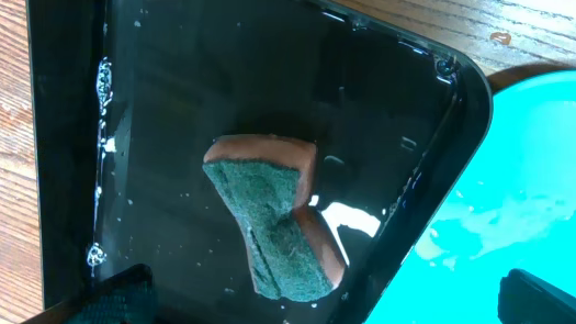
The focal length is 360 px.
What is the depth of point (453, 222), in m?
0.187
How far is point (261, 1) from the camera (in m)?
0.161
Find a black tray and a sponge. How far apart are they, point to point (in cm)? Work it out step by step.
Black tray: at (218, 54), depth ≈ 17.5 cm
Sponge: at (257, 167), depth ≈ 16.7 cm
Difference in the image plane ≈ 5.9 cm
Depth difference = 17.5 - 16.7 = 0.8 cm
Straight-line distance = sqrt(difference in the image plane^2 + depth difference^2) = sqrt(5.9^2 + 0.8^2) = 6.0 cm
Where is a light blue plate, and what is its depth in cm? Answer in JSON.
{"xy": [560, 208], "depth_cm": 17.2}
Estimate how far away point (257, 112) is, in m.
0.184
